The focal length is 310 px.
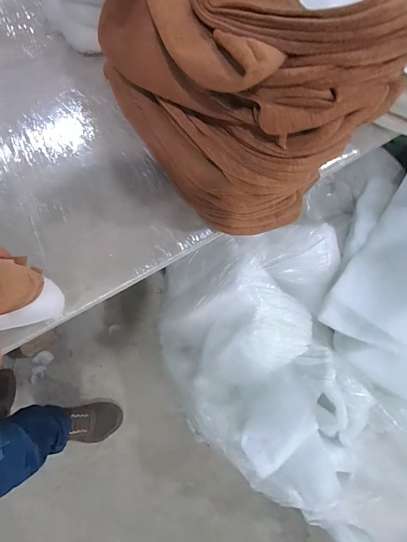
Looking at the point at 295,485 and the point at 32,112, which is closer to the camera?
the point at 32,112

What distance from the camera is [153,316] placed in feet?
3.926

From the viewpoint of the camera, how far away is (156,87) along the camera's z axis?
16.15 inches

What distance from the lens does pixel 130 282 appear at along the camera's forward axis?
1.667ft

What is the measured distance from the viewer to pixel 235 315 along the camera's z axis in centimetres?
83.6

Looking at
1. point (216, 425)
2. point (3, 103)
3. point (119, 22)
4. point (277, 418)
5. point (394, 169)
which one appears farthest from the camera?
point (394, 169)

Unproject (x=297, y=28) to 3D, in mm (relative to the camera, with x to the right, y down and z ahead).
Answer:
(96, -253, 296)

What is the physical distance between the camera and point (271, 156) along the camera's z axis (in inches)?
17.12

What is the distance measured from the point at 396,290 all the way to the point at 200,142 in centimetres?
68.2

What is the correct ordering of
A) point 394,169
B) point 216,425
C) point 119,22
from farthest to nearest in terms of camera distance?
point 394,169
point 216,425
point 119,22

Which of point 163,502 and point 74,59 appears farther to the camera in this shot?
point 163,502

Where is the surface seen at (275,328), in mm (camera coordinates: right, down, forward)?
(157, 120, 824)

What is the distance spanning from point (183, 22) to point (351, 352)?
0.902 meters

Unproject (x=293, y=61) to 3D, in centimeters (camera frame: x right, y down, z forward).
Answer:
(9.6, -23.0, 31.8)

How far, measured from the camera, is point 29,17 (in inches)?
24.16

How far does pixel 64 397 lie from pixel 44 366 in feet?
0.420

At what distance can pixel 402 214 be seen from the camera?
0.980 meters

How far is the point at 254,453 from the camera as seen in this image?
0.840 metres

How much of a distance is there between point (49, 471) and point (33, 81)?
111.8 centimetres

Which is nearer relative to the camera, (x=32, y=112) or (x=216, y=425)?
(x=32, y=112)

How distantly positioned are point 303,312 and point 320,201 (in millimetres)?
428

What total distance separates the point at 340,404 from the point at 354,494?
266 millimetres

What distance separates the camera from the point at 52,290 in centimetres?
38.8
